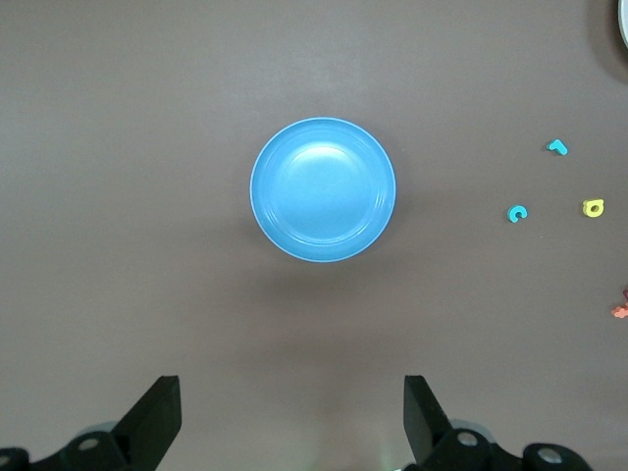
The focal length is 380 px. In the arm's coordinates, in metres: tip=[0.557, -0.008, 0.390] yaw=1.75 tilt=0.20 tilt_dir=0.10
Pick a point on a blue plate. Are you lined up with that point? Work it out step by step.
Blue plate: at (323, 189)
Going straight down, the gripper lands at: (313, 205)
Offset right in the picture ≈ 0.014 m
Offset up in the picture ≈ 0.022 m
Picture right, in the arm's axes = (cos(yaw), sin(yaw)) = (cos(1.75), sin(1.75)) = (-0.178, 0.984)
Picture up, in the arm's axes = (-sin(yaw), cos(yaw)) = (-0.984, -0.178)
Move = offset right * picture right + offset up * picture up = 0.014 * (-0.178, 0.984) + 0.022 * (-0.984, -0.178) = (-0.024, 0.010) m
New position = tip + move = (0.557, -0.008) + (-0.024, 0.010) = (0.533, 0.002) m
Distance to move = sqrt((-0.024)^2 + 0.010^2) = 0.026 m
Lined up (within 0.02 m)? 0.026 >= 0.02, so no
